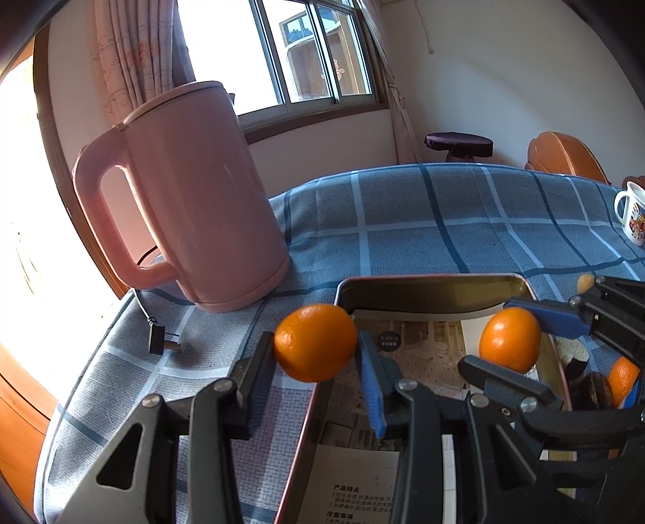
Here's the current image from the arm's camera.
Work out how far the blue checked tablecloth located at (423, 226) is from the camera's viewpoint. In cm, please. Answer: around 28.9 cm
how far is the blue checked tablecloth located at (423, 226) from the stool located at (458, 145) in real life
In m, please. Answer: around 1.792 m
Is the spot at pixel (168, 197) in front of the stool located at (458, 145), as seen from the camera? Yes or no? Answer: yes
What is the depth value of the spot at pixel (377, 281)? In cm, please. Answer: around 18.0 cm
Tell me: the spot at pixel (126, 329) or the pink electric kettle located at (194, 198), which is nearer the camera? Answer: the pink electric kettle located at (194, 198)
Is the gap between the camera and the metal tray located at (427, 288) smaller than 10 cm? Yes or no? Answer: no
